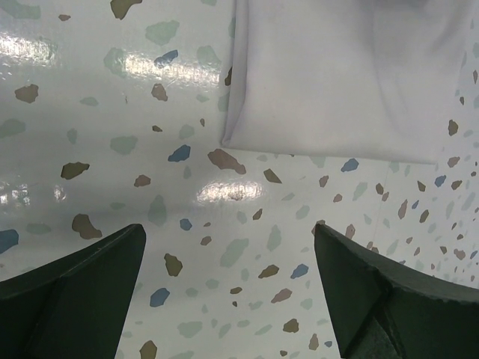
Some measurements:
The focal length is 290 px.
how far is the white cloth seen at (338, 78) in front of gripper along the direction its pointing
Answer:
About 5.1 inches
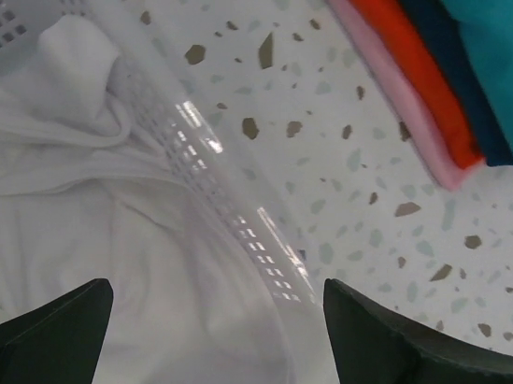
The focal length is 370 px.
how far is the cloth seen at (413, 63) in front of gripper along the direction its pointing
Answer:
About 8.6 inches
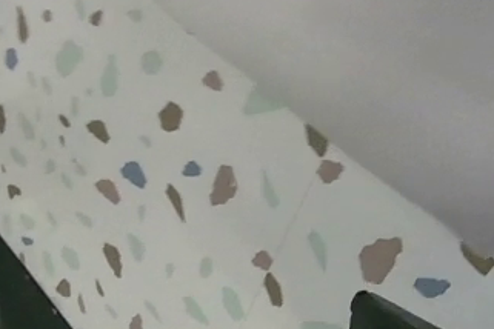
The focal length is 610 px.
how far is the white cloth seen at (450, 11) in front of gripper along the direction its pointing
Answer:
About 2.6 inches
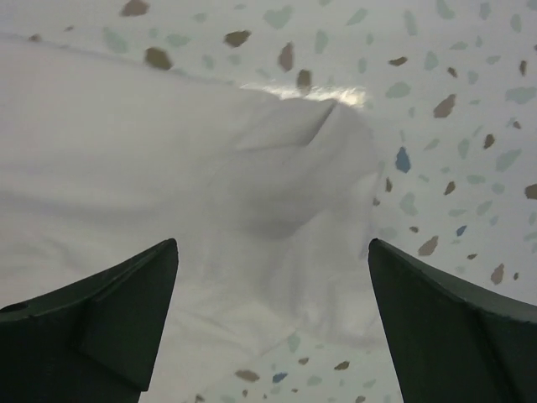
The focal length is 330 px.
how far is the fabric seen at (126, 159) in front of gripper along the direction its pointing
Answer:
About 4.6 inches
